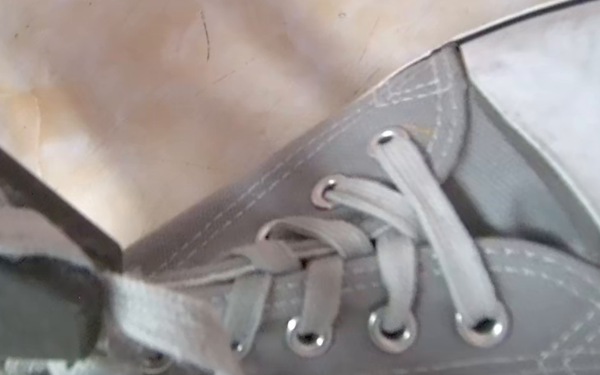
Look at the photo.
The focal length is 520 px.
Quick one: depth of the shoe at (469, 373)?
Approximately 11.3 centimeters.
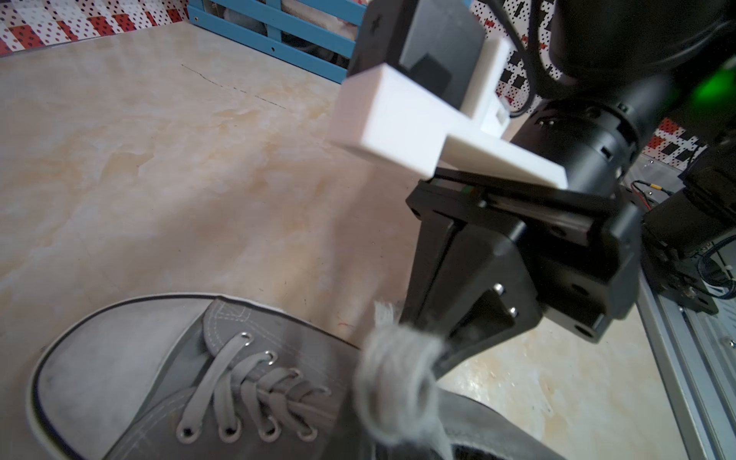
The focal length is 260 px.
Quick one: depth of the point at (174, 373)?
Approximately 11.7 centimeters.
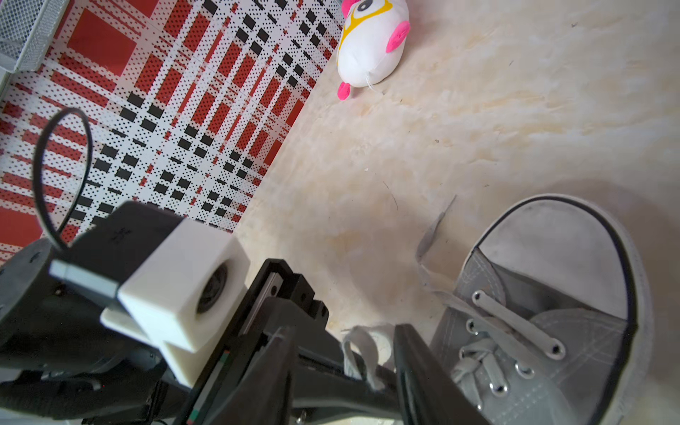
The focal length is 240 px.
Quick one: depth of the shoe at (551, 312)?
Approximately 12.4 centimeters.
